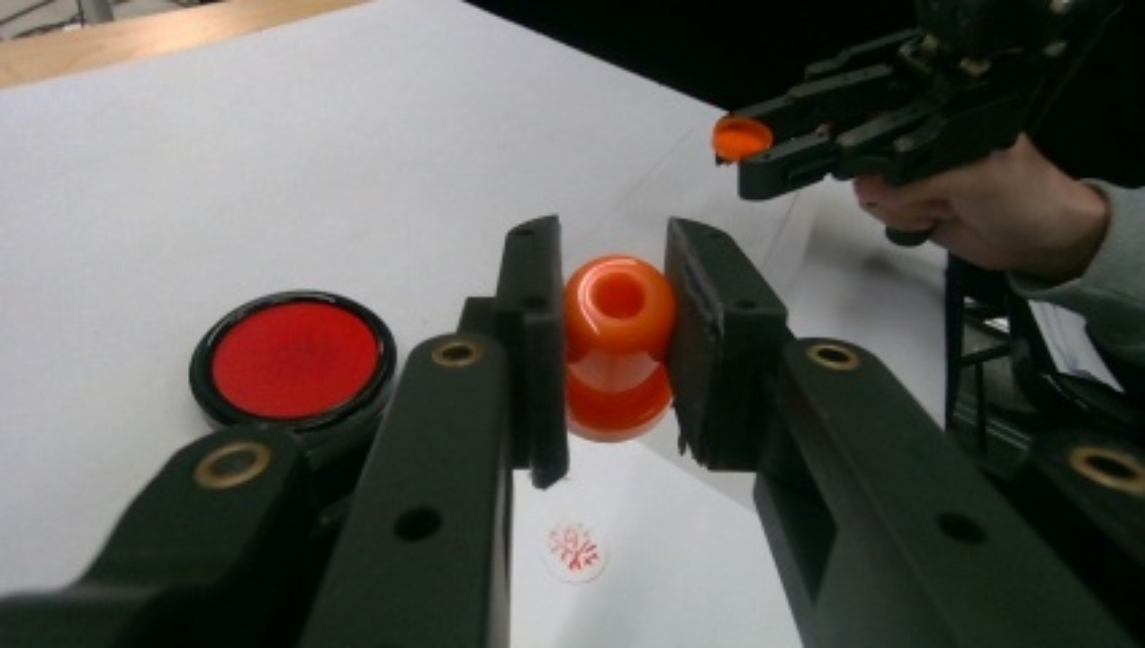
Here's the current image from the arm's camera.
the orange stamp distance from viewpoint - 0.10 m
distance the flat orange cap at (741, 139) to the orange stamp at (617, 336) - 0.21 m
distance camera to the flat orange cap - 0.27 m
